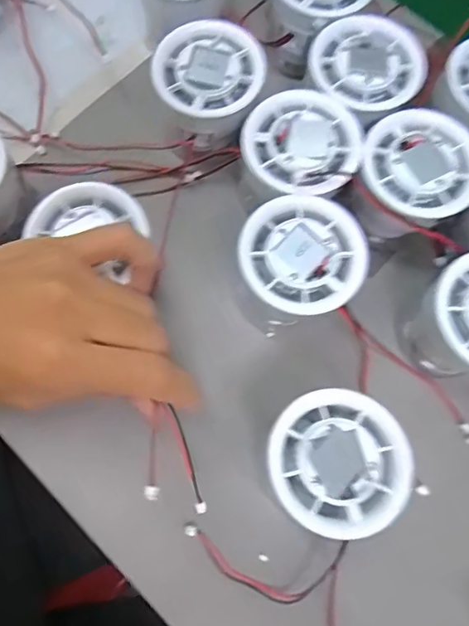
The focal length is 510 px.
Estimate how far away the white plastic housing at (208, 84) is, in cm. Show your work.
Edge pixels: (206, 20), (206, 149)
True span ≈ 7.3 cm
Span in pixels = 149 - 20 = 129 px
Depth = focal length · true span / span in pixels = 510 · 7.3 / 129 = 28.9 cm
